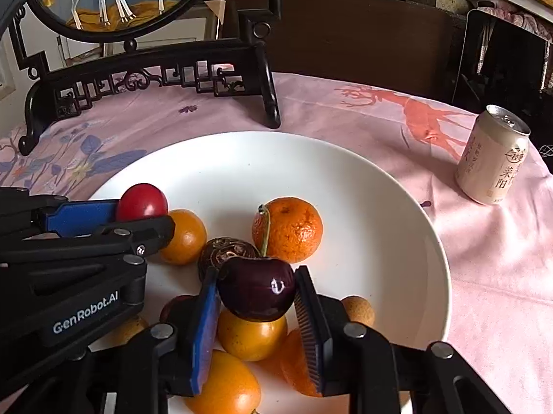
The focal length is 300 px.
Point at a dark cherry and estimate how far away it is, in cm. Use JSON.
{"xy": [255, 289], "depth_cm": 10.6}
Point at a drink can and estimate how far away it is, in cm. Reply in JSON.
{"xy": [495, 152], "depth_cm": 20.3}
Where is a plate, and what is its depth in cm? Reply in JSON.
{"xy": [381, 250], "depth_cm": 19.4}
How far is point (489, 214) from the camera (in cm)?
22.7
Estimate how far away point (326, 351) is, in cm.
7.1
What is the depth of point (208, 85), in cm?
38.8
